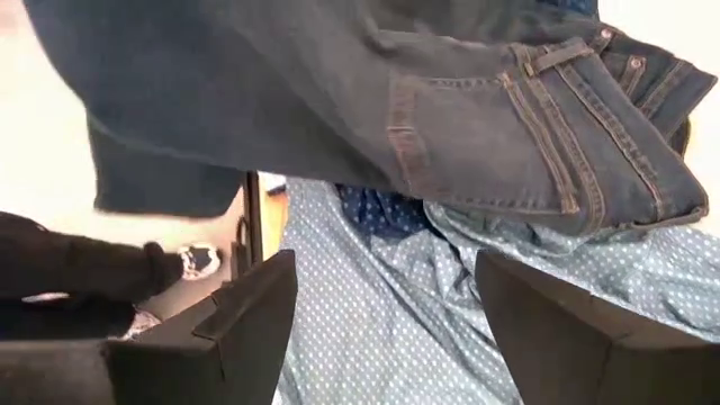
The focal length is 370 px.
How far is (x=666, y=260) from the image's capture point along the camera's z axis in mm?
330

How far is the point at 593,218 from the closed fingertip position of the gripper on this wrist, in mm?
268

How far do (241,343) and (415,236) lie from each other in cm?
32.0

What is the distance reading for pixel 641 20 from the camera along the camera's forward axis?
402 millimetres

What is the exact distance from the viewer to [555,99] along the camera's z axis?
1.135 feet

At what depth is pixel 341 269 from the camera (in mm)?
386

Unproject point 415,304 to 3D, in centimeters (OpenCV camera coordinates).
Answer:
(5.7, 10.1, 36.3)

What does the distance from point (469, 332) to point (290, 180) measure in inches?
9.64

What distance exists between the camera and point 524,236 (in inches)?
13.78

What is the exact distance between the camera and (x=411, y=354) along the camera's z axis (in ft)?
1.145

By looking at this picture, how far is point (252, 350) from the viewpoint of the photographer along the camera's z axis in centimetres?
6.9

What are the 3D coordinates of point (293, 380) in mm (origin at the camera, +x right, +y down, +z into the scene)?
(-64, 174, 356)

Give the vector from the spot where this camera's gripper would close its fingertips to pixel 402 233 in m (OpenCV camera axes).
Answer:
(0.035, 0.013, 0.267)

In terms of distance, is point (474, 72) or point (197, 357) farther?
point (474, 72)

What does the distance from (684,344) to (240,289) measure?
77 millimetres

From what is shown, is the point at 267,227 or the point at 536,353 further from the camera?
the point at 267,227

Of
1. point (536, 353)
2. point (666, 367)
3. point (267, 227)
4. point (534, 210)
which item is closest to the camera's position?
point (666, 367)

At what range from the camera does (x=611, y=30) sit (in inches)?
14.57

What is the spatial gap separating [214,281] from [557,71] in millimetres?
430

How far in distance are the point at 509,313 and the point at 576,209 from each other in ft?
0.847

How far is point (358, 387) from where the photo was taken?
349 mm

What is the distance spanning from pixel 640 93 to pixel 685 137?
2.24 inches

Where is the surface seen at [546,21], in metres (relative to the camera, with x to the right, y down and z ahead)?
(0.200, -0.193, 0.385)

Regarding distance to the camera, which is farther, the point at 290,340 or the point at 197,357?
the point at 290,340

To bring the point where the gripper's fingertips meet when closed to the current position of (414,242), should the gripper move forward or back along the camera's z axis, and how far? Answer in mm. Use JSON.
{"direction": "forward", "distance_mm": 266}

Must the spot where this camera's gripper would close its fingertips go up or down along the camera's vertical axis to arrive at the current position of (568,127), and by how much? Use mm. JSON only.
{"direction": "up", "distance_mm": 87}

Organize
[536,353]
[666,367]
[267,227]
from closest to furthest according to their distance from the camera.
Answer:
1. [666,367]
2. [536,353]
3. [267,227]
